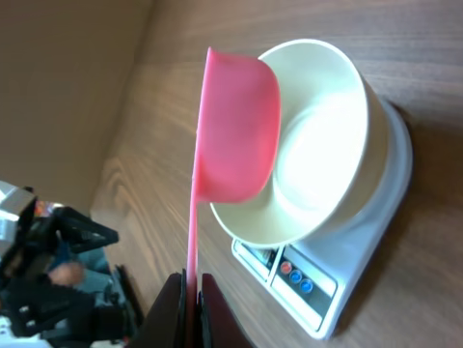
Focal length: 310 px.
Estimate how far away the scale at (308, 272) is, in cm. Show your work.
Actual size ≈ 17.8 cm
Edge pixels: (274, 296), (411, 165)
Apparent size = √((411 − 274)² + (296 − 165)²) = 190 px
Distance = focal length × actual size ÷ apparent size = 310 × 17.8 ÷ 190 = 29.0 cm
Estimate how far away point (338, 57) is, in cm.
21.2
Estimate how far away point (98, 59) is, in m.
0.90
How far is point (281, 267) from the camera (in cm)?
31.9
